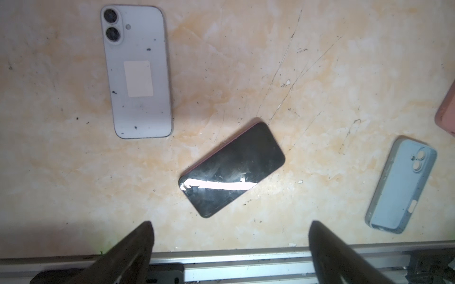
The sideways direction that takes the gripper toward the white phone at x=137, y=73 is left.
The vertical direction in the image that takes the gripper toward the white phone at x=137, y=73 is up.
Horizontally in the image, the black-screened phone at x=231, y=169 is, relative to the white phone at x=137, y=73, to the right.
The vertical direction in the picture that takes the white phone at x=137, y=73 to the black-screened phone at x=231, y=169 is down.
